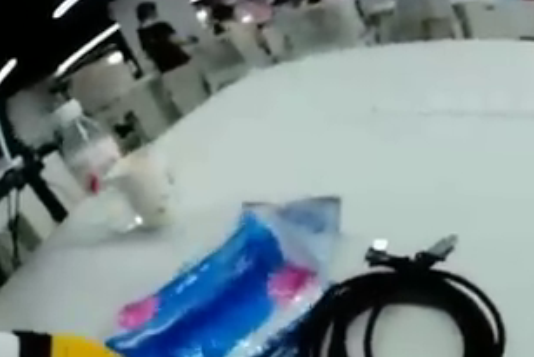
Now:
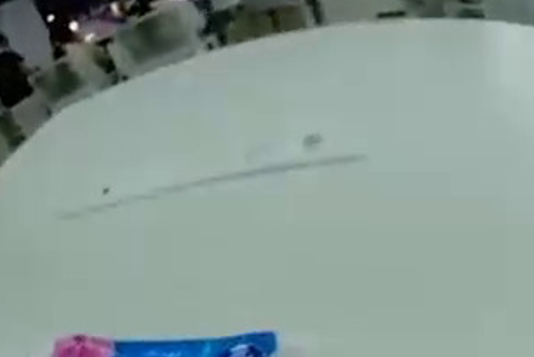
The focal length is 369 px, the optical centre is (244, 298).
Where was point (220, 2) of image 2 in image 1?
[373, 4]
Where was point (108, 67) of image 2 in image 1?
[266, 48]
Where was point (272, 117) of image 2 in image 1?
[483, 90]
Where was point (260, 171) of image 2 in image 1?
[489, 113]
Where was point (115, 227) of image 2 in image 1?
[396, 125]
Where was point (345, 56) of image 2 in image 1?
[517, 63]
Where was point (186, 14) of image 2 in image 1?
[347, 10]
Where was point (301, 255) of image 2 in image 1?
[528, 147]
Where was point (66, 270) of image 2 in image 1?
[365, 141]
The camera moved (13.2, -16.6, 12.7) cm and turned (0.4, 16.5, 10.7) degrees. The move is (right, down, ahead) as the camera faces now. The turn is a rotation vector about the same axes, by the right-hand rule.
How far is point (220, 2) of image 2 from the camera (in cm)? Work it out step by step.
In image 1: (373, 4)
Lens distortion: too large to triangulate
Depth ≈ 221.1 cm
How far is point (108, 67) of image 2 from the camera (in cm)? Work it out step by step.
In image 1: (266, 48)
Lens distortion: too large to triangulate
Depth ≈ 221.6 cm
